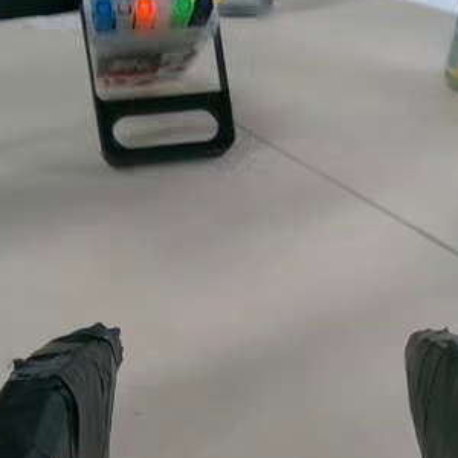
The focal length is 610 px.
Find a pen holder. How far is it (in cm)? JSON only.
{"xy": [144, 37], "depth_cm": 31.4}
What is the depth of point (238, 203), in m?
0.298
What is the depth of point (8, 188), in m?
0.315
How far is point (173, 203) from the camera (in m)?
0.299
